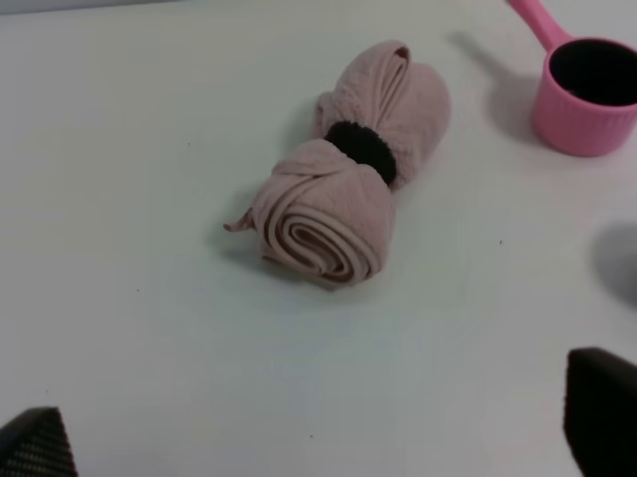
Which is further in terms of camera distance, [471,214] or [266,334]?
[471,214]

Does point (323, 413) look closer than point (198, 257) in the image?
Yes

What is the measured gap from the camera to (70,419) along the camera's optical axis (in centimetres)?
38.3

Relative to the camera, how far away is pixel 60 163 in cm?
51.6

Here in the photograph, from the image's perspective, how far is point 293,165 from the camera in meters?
0.416

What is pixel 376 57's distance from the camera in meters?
0.468

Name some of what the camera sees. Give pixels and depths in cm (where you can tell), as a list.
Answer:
- desk (129, 297): 43.6 cm
- band (363, 152)
- pink towel (342, 214): 39.8 cm

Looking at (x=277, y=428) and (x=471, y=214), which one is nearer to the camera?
(x=277, y=428)

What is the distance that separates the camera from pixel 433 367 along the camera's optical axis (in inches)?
15.81

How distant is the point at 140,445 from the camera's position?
1.224ft

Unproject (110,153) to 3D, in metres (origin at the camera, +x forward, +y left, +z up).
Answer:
(0.522, 0.177, 0.070)

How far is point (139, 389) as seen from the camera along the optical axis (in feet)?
1.297

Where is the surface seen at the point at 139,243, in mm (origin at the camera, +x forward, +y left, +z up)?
(465, 136, -7)

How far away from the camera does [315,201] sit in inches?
15.69

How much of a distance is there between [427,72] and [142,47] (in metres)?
0.299

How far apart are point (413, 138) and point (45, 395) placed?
1.017ft

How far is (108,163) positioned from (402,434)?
1.067 ft

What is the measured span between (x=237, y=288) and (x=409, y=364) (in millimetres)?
133
